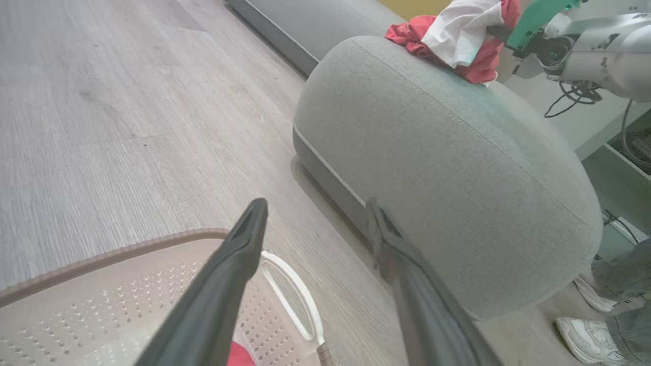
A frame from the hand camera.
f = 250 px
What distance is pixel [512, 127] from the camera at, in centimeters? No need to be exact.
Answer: 39 cm
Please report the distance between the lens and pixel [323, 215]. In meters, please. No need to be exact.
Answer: 0.60 m
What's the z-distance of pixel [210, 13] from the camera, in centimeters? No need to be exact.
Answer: 121 cm
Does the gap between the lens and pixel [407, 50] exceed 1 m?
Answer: no
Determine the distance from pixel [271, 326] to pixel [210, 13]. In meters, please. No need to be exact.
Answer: 1.42 m
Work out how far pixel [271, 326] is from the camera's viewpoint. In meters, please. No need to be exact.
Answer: 0.30 m
